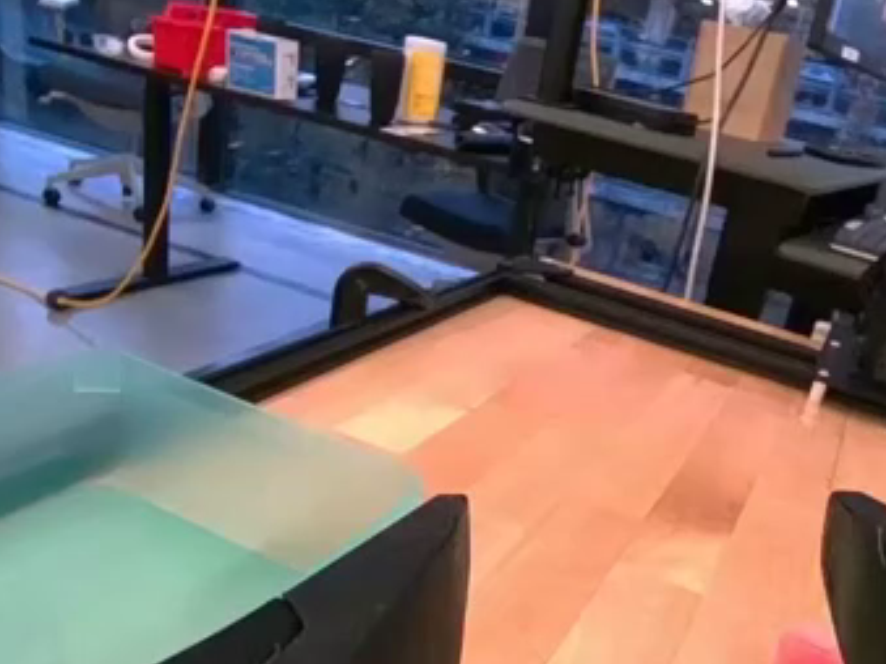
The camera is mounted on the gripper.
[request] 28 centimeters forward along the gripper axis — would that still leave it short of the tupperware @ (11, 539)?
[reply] No
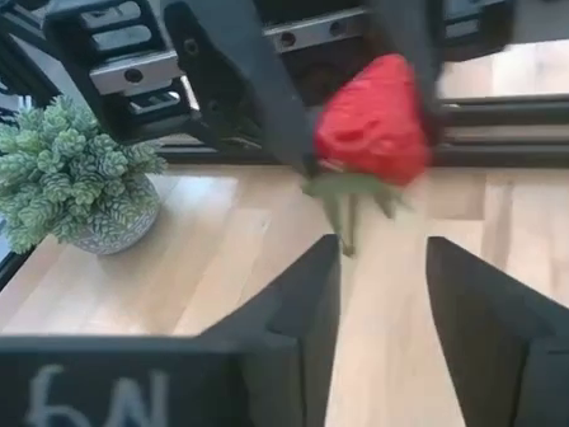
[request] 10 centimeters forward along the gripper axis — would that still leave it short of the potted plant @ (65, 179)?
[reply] Yes
